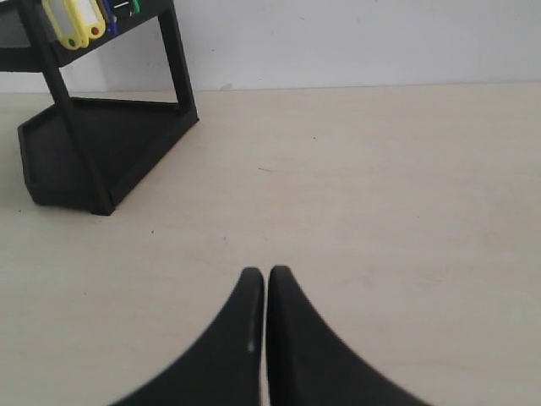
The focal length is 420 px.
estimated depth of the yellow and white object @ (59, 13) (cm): 34.9
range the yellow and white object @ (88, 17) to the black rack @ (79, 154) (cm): 12.7
